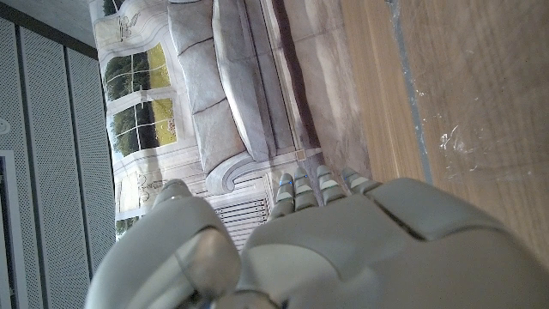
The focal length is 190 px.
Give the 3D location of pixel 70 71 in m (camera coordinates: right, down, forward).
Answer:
(-1.254, -0.508, 1.201)

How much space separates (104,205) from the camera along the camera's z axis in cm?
121.7

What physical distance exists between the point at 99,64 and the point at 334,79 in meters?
0.856

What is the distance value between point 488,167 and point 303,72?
0.471 meters

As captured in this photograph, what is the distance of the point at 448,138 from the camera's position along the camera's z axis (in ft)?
0.685

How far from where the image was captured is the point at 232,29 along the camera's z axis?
0.606m

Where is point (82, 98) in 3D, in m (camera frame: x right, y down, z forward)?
(-1.208, -0.363, 1.230)

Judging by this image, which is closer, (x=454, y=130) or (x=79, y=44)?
(x=454, y=130)

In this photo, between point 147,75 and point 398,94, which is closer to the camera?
point 398,94

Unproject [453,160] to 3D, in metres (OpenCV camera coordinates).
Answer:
(0.199, 0.001, 0.208)

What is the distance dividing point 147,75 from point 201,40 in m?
0.235

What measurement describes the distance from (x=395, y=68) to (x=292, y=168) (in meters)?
0.312

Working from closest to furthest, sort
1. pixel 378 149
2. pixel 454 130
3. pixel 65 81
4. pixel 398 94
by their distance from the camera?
pixel 454 130, pixel 398 94, pixel 378 149, pixel 65 81

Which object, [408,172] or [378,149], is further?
[378,149]

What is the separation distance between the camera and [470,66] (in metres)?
0.168

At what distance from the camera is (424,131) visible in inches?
9.95

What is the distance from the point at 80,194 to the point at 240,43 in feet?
4.160

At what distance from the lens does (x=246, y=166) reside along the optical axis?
1.873 ft

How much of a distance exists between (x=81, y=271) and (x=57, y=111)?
85.1 centimetres

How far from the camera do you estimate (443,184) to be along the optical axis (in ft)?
0.763

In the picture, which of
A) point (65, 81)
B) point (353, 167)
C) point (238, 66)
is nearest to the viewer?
point (353, 167)

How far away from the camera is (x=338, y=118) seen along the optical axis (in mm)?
539

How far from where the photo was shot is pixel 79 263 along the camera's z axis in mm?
1063
